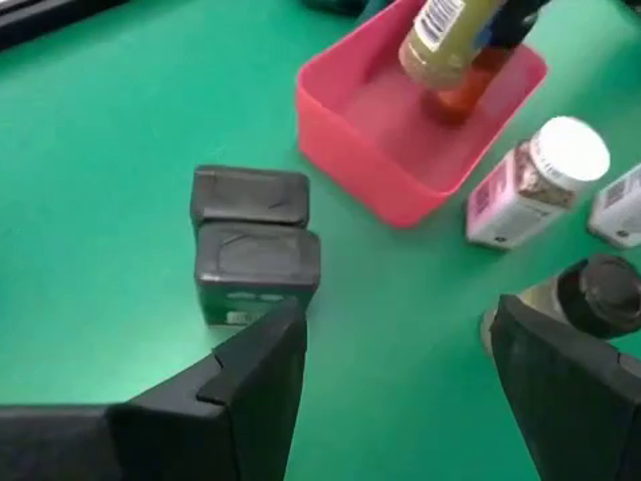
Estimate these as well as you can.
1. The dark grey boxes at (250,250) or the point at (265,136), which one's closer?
The dark grey boxes at (250,250)
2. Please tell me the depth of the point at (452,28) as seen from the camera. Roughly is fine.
244 millimetres
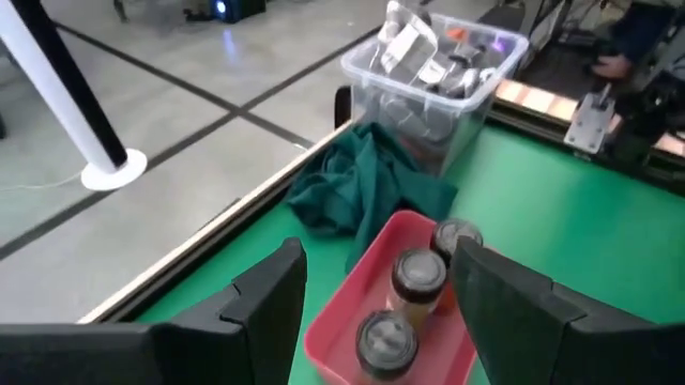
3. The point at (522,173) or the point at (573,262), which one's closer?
The point at (573,262)
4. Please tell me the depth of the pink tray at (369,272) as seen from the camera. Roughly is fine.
366 millimetres
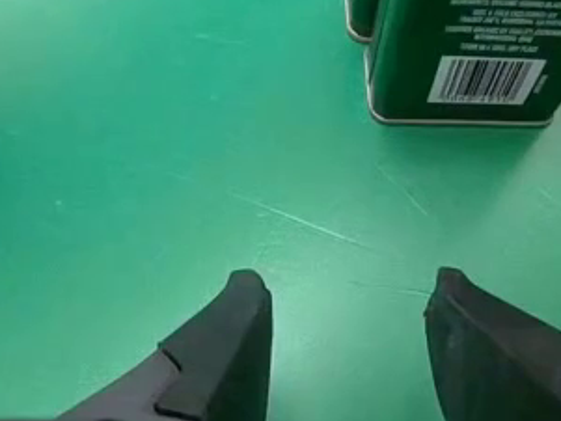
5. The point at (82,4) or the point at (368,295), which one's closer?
The point at (368,295)
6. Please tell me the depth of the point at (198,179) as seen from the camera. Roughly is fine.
179 millimetres
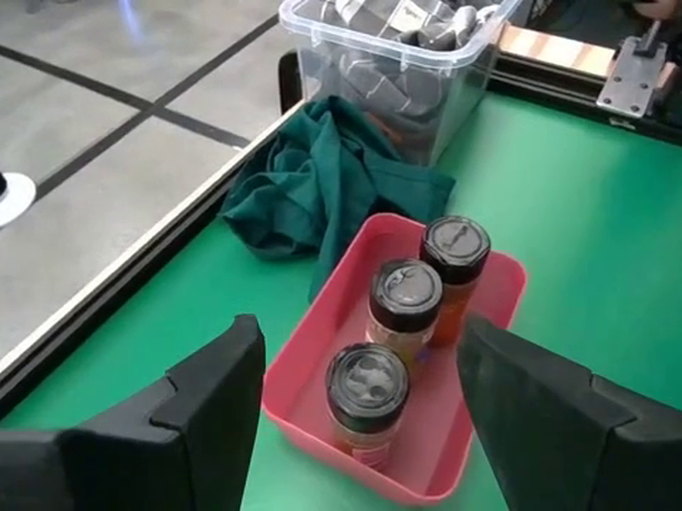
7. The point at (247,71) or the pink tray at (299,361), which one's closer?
The pink tray at (299,361)
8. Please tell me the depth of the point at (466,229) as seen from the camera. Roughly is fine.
309 millimetres
